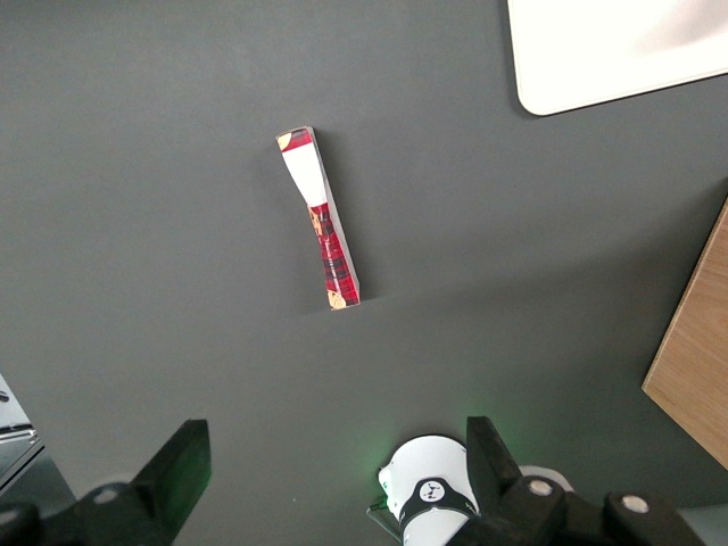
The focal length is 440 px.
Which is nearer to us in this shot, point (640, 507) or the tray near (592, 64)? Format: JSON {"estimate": "point (640, 507)"}
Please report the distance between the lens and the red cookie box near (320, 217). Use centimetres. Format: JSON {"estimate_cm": 56.0}
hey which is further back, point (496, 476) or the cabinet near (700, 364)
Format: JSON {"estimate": "cabinet near (700, 364)"}
